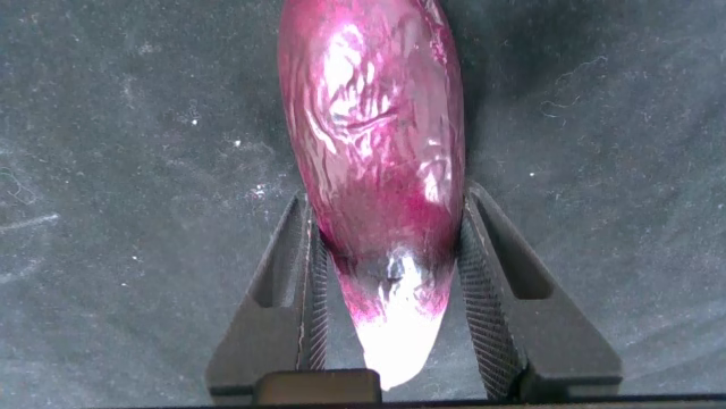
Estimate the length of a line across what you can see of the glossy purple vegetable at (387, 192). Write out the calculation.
Real size ≈ 4.0 cm
Edges: (308, 196), (463, 189)
Size in the image = √((463 - 308)² + (196 - 189)²) = 155 px
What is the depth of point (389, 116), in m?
0.08
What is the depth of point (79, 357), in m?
0.16
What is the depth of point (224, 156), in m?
0.12
